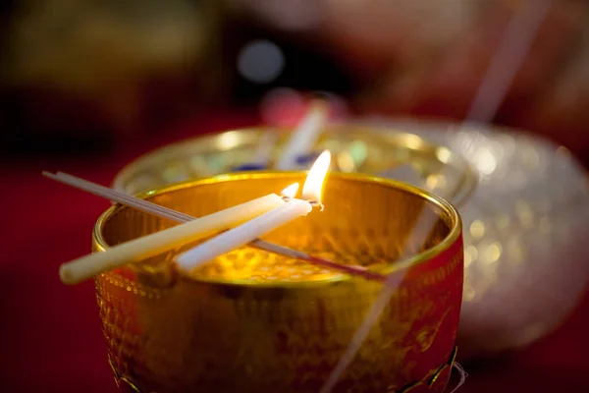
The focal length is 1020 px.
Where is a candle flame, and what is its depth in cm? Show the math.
Pixel: (316, 178)
Edge pixels: (308, 199), (326, 150)
Size in pixels = √((326 - 308)² + (199 - 150)²) = 52 px
True size ≈ 2.0 cm
Depth = focal length · true size / size in pixels = 1020 · 2.0 / 52 = 39.2 cm
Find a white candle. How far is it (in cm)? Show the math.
Pixel: (165, 239)
Edge pixels: (61, 276), (281, 199)
Size in pixels = √((281 - 61)² + (276 - 199)²) = 233 px
True size ≈ 8.1 cm
Depth = focal length · true size / size in pixels = 1020 · 8.1 / 233 = 35.5 cm
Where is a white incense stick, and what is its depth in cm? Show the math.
Pixel: (182, 216)
Edge pixels: (43, 172), (382, 278)
Size in pixels = √((382 - 43)² + (278 - 172)²) = 355 px
True size ≈ 13.4 cm
Depth = focal length · true size / size in pixels = 1020 · 13.4 / 355 = 38.5 cm
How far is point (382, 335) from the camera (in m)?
0.357
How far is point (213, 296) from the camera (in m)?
0.343
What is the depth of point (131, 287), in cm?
35.6
